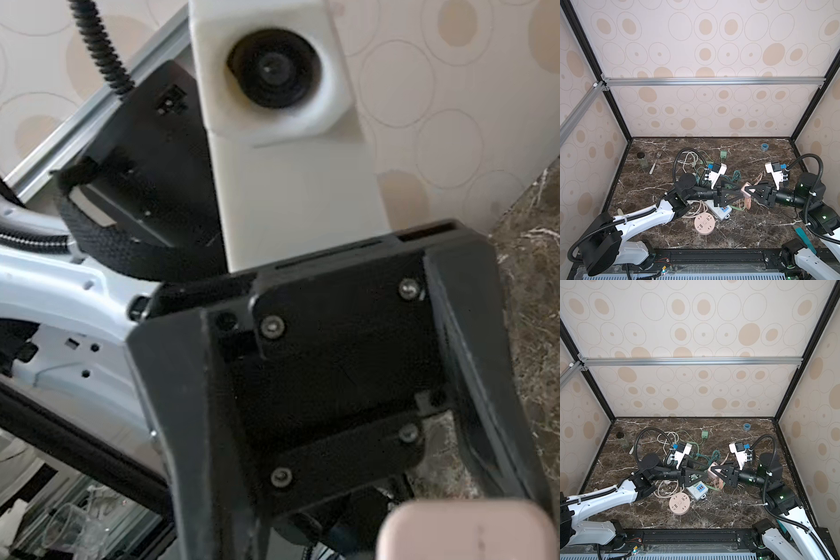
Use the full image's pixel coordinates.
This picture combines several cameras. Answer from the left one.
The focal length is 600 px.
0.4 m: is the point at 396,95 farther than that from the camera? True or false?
true
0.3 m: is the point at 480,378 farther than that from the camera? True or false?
false
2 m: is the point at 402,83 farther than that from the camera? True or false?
false
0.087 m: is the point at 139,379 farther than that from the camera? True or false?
true
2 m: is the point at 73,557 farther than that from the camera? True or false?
false
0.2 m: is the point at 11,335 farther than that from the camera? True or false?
true
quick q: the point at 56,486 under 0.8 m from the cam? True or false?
false
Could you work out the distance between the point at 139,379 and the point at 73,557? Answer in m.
1.118 m
